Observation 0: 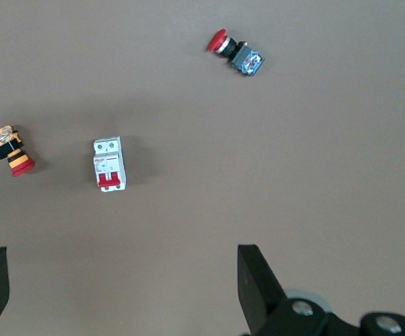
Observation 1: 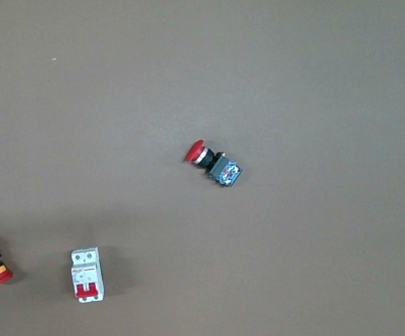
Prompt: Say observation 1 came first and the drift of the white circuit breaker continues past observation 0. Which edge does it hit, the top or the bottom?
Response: the top

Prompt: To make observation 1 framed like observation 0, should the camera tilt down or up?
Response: down

